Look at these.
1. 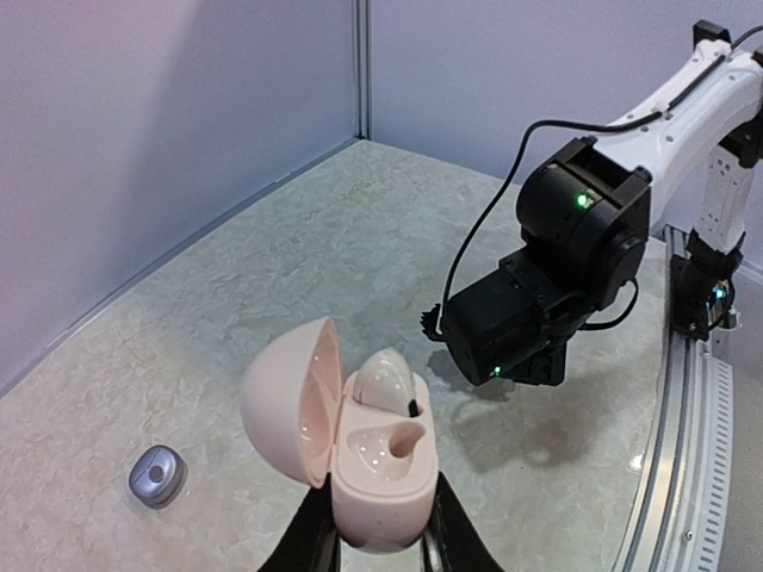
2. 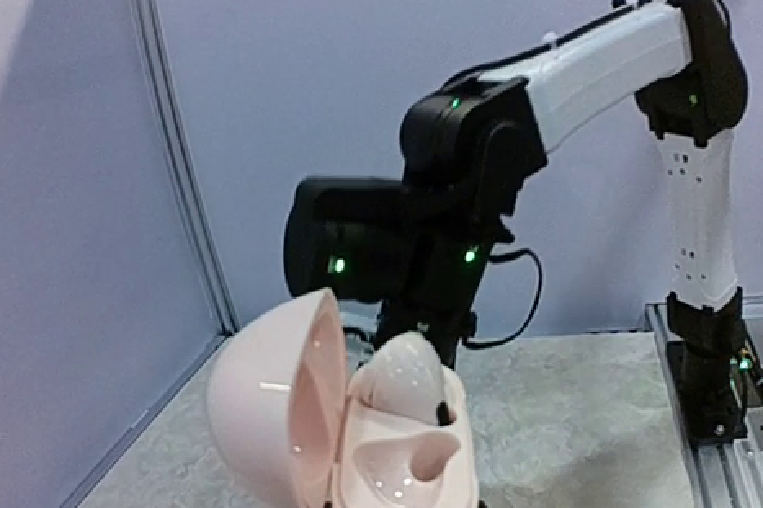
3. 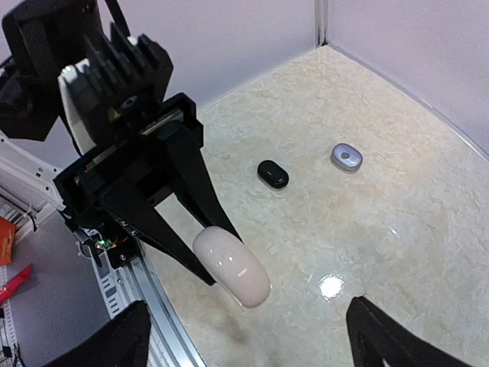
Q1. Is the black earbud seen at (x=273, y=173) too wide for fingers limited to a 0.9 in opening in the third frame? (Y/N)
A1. Y

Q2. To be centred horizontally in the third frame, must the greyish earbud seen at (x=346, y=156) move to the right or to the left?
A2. left

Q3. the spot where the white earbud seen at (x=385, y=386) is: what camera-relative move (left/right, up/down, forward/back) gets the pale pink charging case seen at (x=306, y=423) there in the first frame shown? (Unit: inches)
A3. 0.6 to the right; 0.1 up; 0.6 forward

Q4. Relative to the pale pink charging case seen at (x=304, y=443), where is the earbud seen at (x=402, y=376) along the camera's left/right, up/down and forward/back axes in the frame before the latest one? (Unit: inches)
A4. 0.5 to the right; 0.2 up; 0.6 forward

